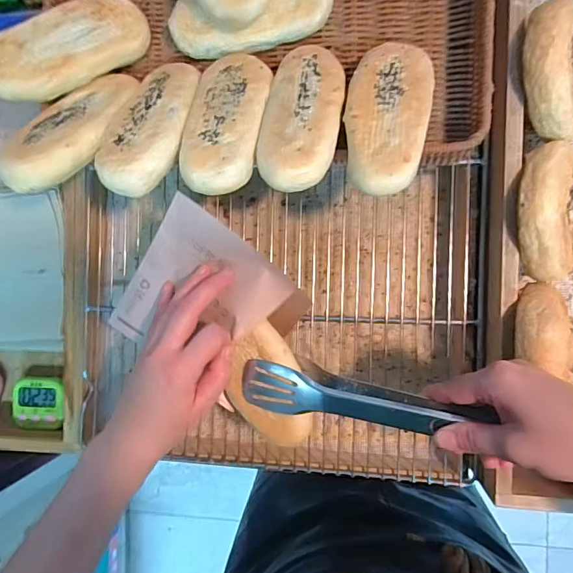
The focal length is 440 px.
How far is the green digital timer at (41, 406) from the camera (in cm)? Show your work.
Edges: (38, 376), (38, 429)
Actual size ≈ 6.1 cm
Size in the image = 429 - 376 = 53 px
Distance from the camera = focal length · actual size / size in the image = 440 · 6.1 / 53 = 50.6 cm
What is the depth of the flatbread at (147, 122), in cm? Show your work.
Edges: (173, 63), (121, 196)
Actual size ≈ 12.3 cm
Size in the image = √((173 - 121)² + (196 - 63)²) = 143 px
Distance from the camera = focal length · actual size / size in the image = 440 · 12.3 / 143 = 37.8 cm
